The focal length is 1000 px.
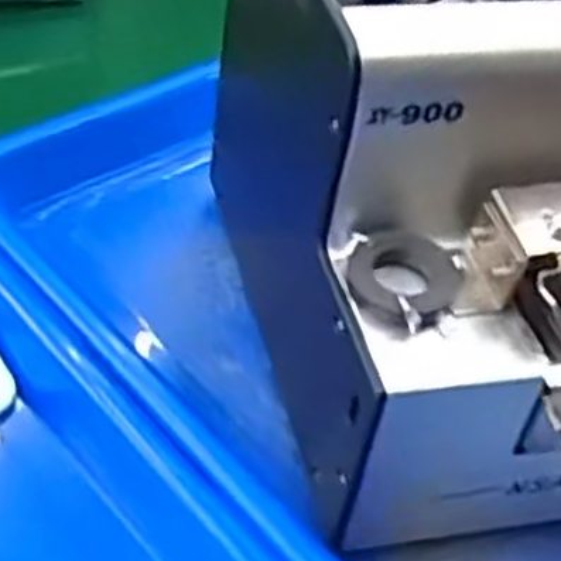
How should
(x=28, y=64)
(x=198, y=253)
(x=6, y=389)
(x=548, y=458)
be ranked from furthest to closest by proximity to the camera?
(x=28, y=64) > (x=198, y=253) > (x=6, y=389) > (x=548, y=458)

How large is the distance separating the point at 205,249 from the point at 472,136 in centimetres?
15.1

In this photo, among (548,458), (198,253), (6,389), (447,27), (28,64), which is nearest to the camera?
(447,27)

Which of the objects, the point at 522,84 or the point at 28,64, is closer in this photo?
the point at 522,84

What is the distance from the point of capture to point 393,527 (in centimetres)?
30.5

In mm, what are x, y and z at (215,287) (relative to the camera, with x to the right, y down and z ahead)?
(-25, 3, 386)

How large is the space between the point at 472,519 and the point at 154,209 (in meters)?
0.183

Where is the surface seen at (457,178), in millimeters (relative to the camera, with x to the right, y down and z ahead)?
(50, -29, 289)

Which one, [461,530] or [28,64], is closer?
[461,530]

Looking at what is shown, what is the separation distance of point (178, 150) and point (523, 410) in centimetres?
22.0

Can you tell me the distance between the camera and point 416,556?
1.027ft

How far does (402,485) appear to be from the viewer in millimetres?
289

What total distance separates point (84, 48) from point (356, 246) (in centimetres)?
34.0

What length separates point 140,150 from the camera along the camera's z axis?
1.416 feet

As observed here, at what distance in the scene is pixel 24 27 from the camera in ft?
1.806

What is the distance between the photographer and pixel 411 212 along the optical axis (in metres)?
0.292

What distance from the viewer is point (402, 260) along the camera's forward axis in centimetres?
28.7

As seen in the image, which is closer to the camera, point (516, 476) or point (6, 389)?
point (516, 476)

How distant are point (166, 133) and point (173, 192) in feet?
0.117

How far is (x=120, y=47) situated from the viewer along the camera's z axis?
593mm

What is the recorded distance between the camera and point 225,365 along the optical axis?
1.183ft

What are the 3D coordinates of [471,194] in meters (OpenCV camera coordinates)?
(0.055, -0.025, 0.295)
